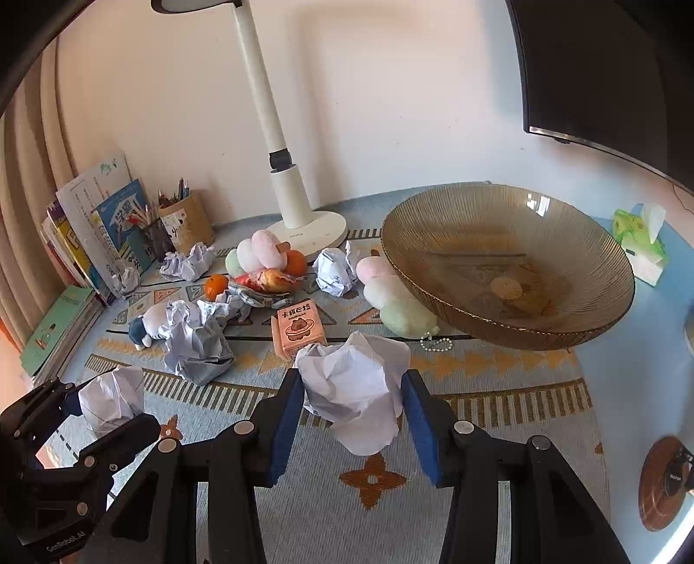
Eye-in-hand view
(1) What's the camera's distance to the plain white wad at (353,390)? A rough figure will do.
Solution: 4 inches
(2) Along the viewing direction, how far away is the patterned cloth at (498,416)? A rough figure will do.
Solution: 7 inches
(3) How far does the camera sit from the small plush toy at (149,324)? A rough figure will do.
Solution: 11 inches
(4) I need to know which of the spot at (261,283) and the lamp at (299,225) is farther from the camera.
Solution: The lamp at (299,225)
